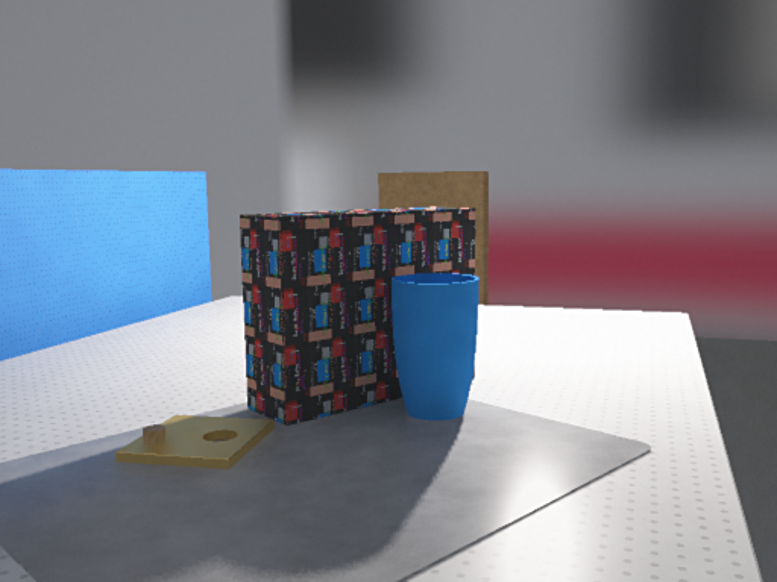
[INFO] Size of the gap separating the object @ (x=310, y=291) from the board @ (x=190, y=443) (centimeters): 1.3
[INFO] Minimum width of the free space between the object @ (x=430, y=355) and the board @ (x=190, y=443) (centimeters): 13.0
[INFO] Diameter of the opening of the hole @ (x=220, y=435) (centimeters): 3.2
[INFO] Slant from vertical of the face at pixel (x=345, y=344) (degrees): 0
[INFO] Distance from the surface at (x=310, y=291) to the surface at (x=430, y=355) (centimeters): 13.1
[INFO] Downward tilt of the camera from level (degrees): 8
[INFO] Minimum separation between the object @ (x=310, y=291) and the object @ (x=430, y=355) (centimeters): 1.7
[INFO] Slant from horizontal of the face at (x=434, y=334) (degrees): 87
